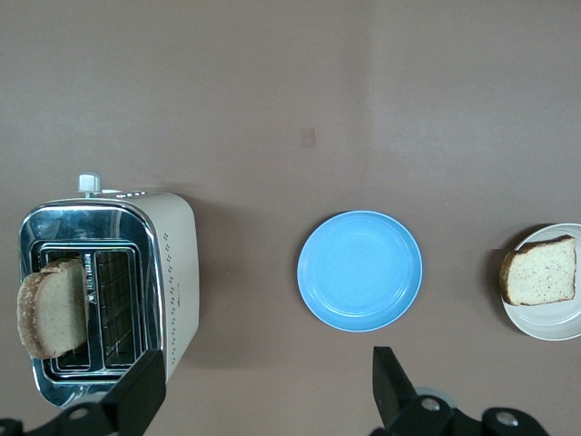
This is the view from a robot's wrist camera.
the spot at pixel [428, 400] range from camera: 0.104 m
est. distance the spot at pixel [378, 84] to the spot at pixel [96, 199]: 0.420 m
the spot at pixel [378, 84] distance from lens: 0.535 m
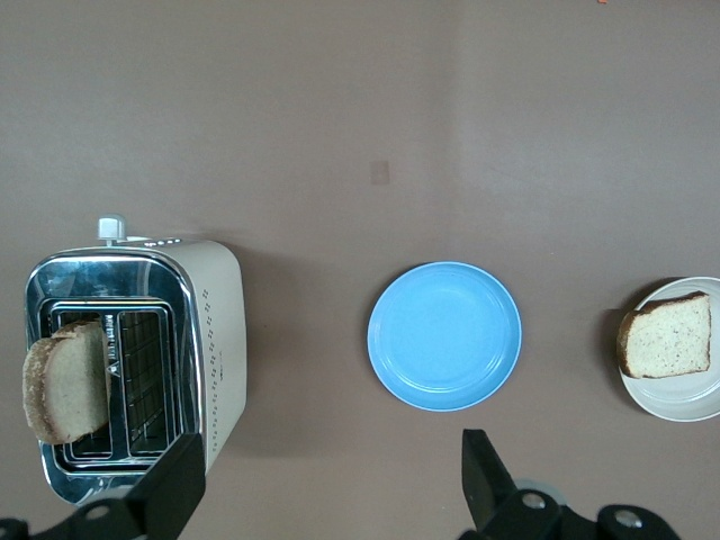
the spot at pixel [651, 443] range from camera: 0.609 m
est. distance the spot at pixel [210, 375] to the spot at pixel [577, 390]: 0.480 m
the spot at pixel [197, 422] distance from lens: 0.401 m
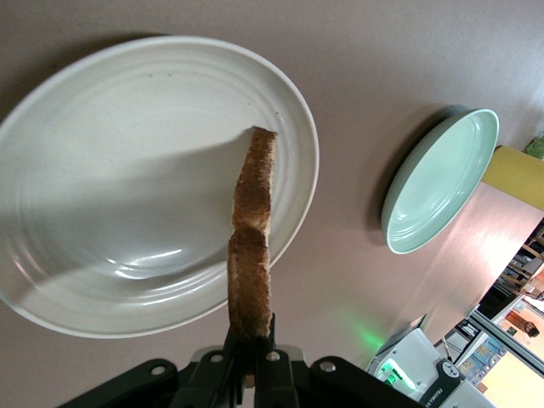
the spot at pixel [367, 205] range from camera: 0.371 m
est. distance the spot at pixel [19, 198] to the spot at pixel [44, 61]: 0.062 m
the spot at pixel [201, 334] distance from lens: 0.318 m
